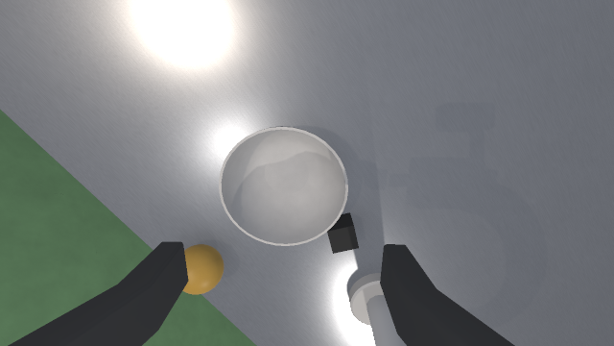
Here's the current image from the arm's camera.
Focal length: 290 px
Is the ball at pixel 202,268 at less than 90 centimeters from the camera? Return JSON.
=> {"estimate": true}
Need depth of pixel 265,6 from the camera. (in centimetres) Round it. Return JSON.
=> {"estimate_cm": 33}
Estimate how far from the lens the block at pixel 342,234 is. (in centimetres) Round it. Return JSON.
=> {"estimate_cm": 39}
